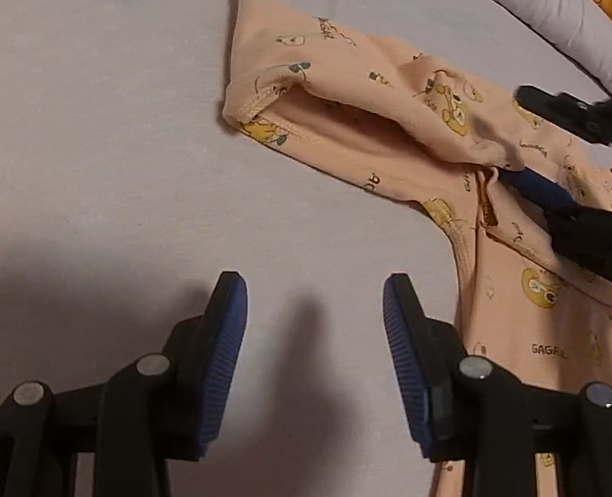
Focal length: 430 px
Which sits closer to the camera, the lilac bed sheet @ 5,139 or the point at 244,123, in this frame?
lilac bed sheet @ 5,139
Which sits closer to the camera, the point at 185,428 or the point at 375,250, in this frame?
point at 185,428
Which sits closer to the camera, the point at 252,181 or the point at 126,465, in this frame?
point at 126,465
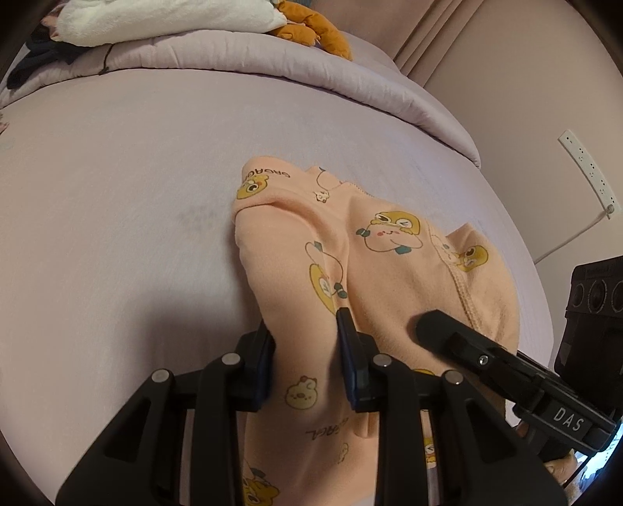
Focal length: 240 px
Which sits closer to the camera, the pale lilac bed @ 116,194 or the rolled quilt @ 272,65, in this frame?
pale lilac bed
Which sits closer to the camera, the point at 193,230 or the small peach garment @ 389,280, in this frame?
small peach garment @ 389,280
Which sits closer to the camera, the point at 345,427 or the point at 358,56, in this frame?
point at 345,427
